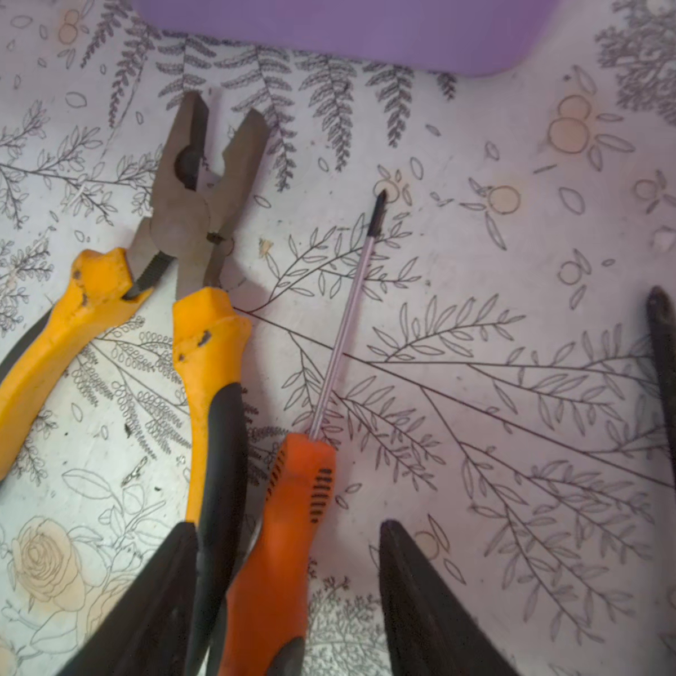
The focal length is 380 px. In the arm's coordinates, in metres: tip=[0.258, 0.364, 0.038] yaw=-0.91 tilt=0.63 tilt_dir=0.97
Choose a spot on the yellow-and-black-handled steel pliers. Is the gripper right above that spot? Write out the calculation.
Yellow-and-black-handled steel pliers: pixel (186, 216)
Going straight down, the gripper lands at: (289, 533)
Gap right in the image ≈ -0.031 m
Gap up in the image ≈ 0.084 m
Image right, in the arm's axes = (cos(yaw), sin(yaw)) = (cos(-0.91), sin(-0.91)) = (0.614, -0.790)
Image up, in the arm's axes = (-sin(yaw), cos(yaw)) = (0.790, 0.614)
Move = gap right * image right + gap up * image up = -0.031 * (0.614, -0.790) + 0.084 * (0.790, 0.614) = (0.047, 0.076) m
Target = tip + move = (0.258, 0.364) + (0.047, 0.076) = (0.305, 0.440) m
Length of the move = sqrt(0.047^2 + 0.076^2) = 0.089 m
Lined up (within 0.02 m)? 0.089 >= 0.02, so no
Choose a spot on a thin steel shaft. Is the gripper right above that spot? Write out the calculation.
Thin steel shaft: pixel (342, 336)
Going straight down, the gripper lands at: (289, 533)
Gap right in the image ≈ 0.014 m
Gap up in the image ≈ 0.051 m
Image right, in the arm's axes = (cos(yaw), sin(yaw)) = (cos(-0.91), sin(-0.91)) = (0.614, -0.790)
Image up, in the arm's axes = (-sin(yaw), cos(yaw)) = (0.790, 0.614)
Move = gap right * image right + gap up * image up = 0.014 * (0.614, -0.790) + 0.051 * (0.790, 0.614) = (0.049, 0.020) m
Target = tip + move = (0.258, 0.364) + (0.049, 0.020) = (0.307, 0.384) m
Length of the move = sqrt(0.049^2 + 0.020^2) = 0.053 m
Lined up (within 0.02 m)? 0.053 >= 0.02, so no
